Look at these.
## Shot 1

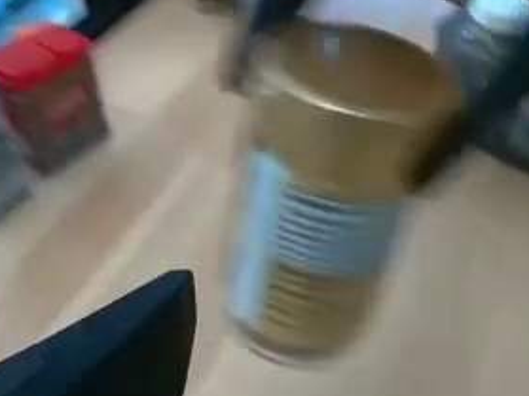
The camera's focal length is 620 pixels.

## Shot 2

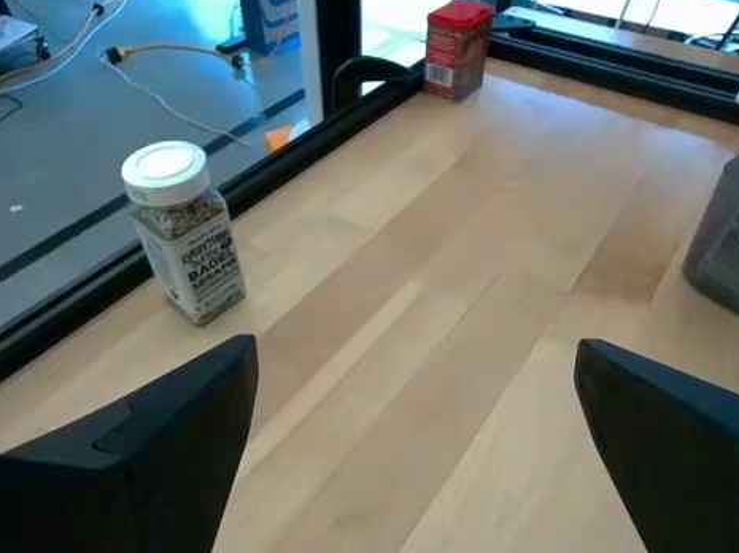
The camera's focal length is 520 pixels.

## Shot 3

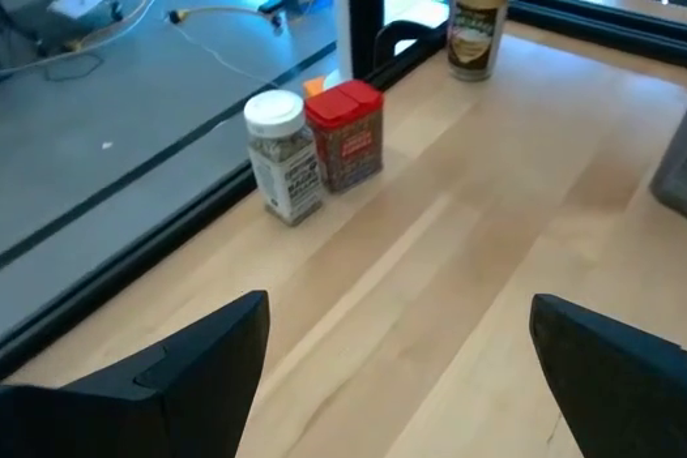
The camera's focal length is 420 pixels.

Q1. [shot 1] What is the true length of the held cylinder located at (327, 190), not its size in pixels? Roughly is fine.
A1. 11 cm

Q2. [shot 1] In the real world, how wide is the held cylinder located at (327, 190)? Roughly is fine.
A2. 5 cm

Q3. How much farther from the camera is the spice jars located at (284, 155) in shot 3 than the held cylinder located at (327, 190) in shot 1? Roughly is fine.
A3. 16 cm

